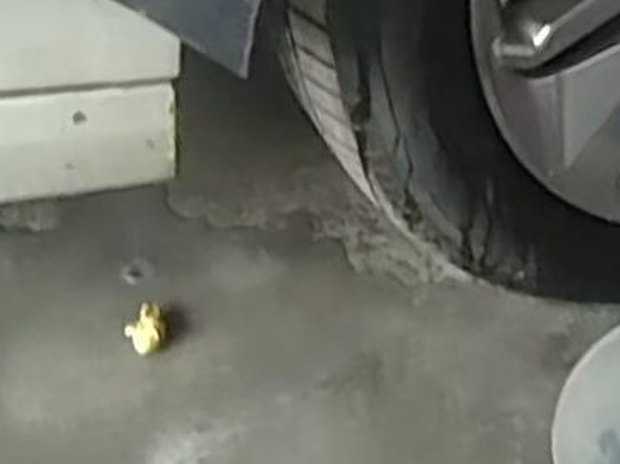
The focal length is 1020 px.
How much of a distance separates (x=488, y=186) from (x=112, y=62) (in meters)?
0.244

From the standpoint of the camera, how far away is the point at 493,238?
26.16 inches

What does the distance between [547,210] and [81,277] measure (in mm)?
351

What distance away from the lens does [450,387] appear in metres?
0.703

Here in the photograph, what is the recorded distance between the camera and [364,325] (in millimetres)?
748

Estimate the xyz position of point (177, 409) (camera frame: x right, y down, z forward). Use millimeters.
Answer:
(-88, 118, 675)

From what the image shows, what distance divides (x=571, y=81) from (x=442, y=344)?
0.693 feet

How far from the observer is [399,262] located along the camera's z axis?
2.639ft

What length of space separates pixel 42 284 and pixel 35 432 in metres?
0.149

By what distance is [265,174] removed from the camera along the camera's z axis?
0.894m

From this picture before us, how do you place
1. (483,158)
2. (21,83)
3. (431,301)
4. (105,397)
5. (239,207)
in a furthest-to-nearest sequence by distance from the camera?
(239,207), (431,301), (105,397), (483,158), (21,83)

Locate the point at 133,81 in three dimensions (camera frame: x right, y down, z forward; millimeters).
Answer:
(-95, -81, 543)

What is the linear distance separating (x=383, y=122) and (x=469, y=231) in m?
0.110

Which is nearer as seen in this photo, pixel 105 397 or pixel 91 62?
pixel 91 62

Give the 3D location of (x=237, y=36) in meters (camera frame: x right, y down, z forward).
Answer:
(-0.034, -0.091, 0.470)

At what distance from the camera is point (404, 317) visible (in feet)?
2.496

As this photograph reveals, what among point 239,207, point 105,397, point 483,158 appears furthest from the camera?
point 239,207

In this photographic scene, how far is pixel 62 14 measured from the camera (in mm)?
510

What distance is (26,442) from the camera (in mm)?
647

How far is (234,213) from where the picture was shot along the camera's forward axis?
84.6 centimetres

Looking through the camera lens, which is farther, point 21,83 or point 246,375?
point 246,375

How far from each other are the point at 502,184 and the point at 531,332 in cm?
16.6

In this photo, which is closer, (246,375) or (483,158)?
(483,158)
